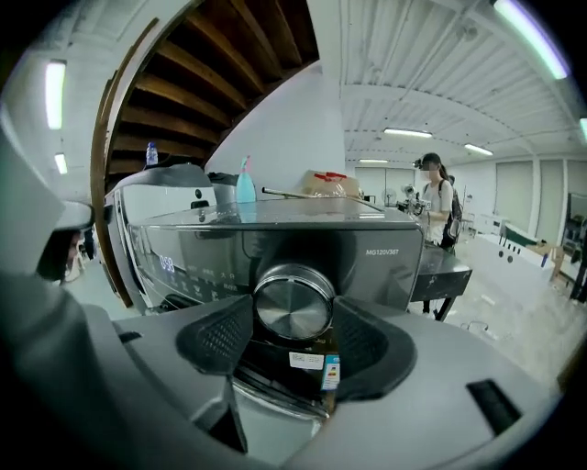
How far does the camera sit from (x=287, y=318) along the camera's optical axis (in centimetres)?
9.3

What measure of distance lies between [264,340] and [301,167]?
1.653 metres

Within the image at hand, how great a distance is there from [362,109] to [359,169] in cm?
346.1

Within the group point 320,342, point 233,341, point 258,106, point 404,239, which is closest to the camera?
point 233,341

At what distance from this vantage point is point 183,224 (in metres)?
0.128

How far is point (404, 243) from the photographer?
87 millimetres

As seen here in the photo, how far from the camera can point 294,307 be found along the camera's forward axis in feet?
0.296

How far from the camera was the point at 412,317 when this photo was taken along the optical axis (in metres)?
0.048

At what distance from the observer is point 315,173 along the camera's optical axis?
141.6 centimetres

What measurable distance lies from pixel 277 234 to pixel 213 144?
203.8cm

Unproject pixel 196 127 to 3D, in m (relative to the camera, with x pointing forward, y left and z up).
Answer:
(1.135, 1.075, 1.143)

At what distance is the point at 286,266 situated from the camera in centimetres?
10.3

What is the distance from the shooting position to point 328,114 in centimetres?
137.7

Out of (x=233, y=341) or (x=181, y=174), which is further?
(x=181, y=174)

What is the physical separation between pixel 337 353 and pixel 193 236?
19.2cm

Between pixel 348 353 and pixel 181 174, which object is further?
pixel 181 174

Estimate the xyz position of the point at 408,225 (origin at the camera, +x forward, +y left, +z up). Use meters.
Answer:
(0.085, -0.084, 0.004)
